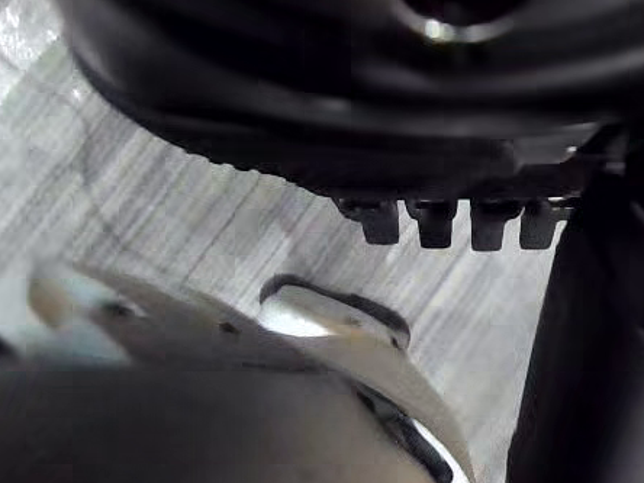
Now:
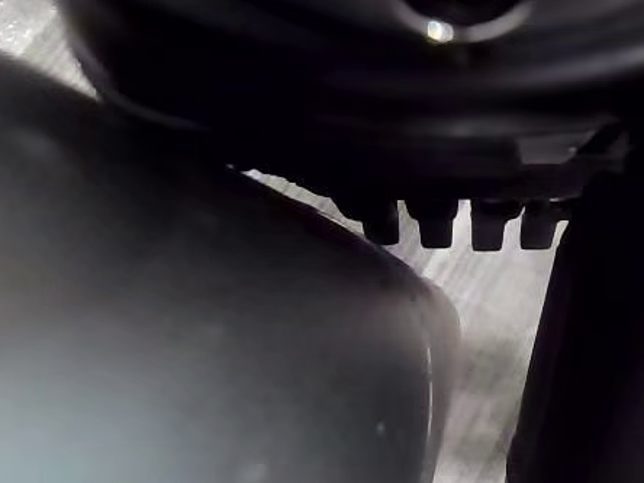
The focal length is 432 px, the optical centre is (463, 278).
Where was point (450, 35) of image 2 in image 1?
moved
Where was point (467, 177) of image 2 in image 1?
on the gripper
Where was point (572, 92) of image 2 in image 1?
on the gripper
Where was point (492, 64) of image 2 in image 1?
on the gripper
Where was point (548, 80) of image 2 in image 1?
on the gripper
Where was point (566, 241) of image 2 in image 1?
on the gripper
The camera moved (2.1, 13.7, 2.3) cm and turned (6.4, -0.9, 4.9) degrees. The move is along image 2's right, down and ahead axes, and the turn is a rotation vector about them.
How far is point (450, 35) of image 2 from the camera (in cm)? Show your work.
Same point in image 1: it moved, so can't triangulate
Estimated depth ≈ 4.3 cm
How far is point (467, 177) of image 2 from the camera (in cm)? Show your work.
Same point in image 1: it moves with the camera, so can't triangulate
Estimated depth ≈ 6.8 cm
